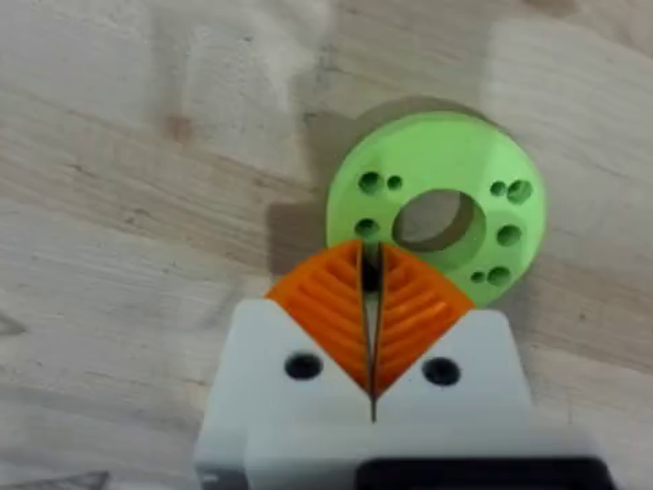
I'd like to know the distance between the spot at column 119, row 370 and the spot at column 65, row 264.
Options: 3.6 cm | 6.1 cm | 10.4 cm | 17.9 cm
6.1 cm

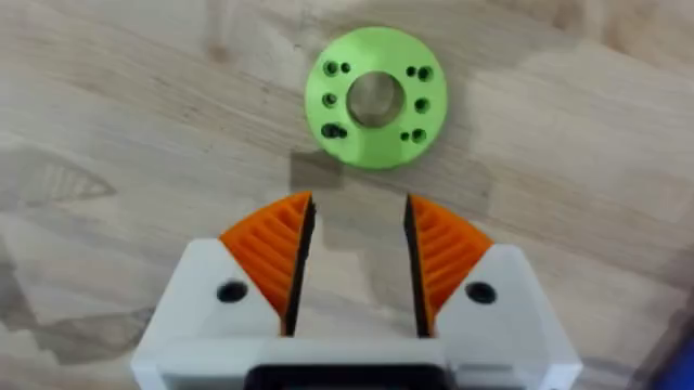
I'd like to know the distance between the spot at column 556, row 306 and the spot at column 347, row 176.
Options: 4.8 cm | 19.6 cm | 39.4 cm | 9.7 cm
19.6 cm

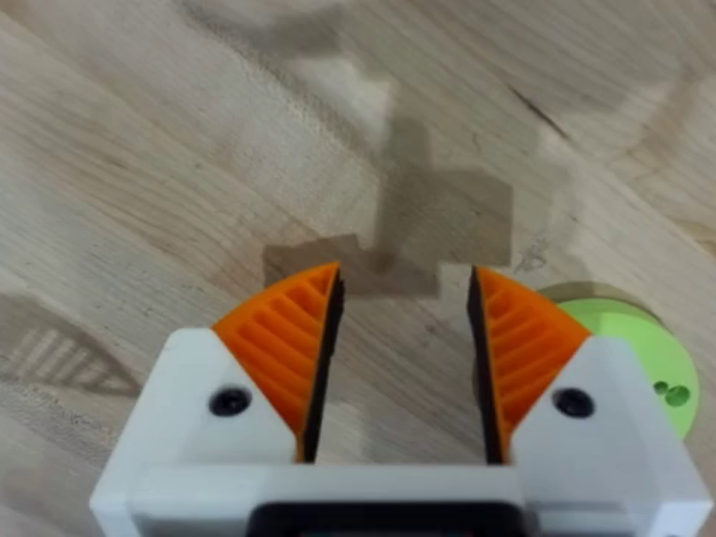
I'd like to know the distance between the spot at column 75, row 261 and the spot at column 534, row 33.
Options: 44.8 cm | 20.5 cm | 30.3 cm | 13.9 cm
20.5 cm

